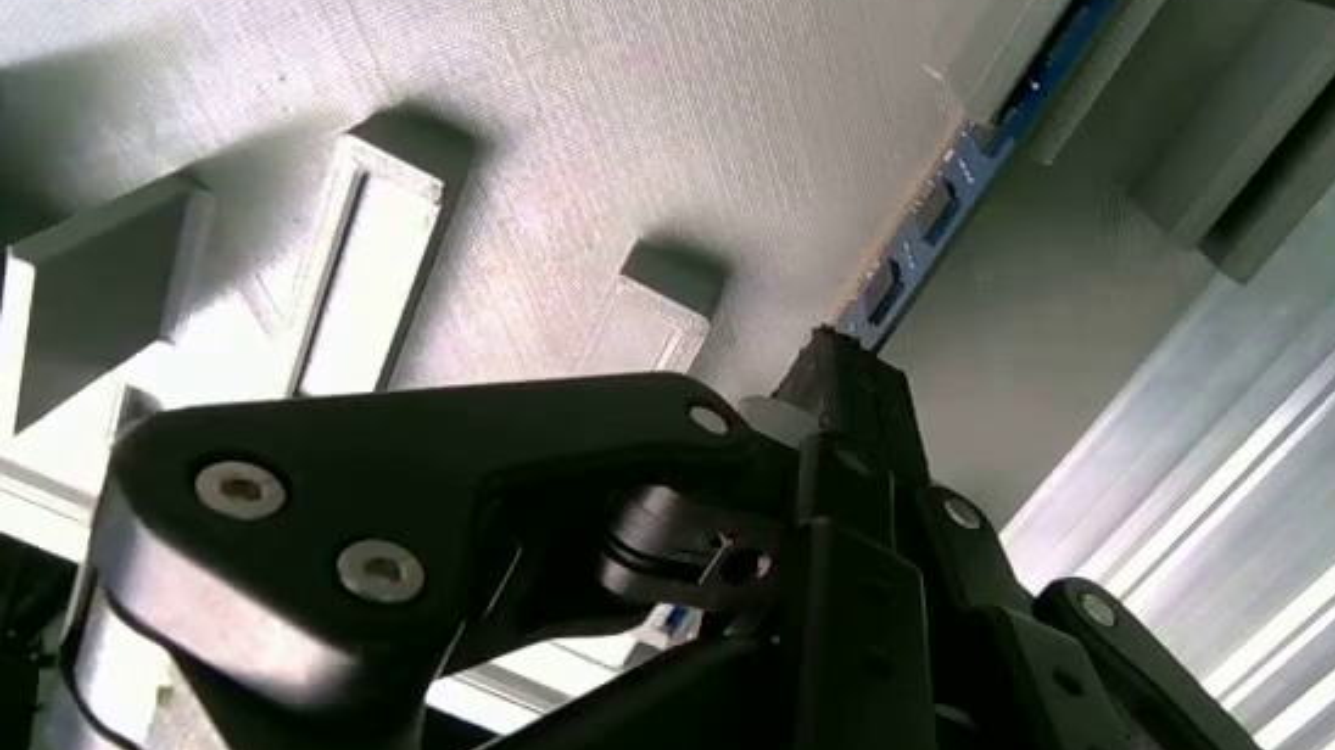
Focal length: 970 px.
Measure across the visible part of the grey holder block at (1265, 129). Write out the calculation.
Actual size ≈ 2.3 cm
Edge pixels: (1211, 88), (1334, 180)
Size in the image = √((1334 - 1211)² + (180 - 88)²) = 154 px
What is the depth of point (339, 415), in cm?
8.7
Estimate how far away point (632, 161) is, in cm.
15.9
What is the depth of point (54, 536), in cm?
21.6
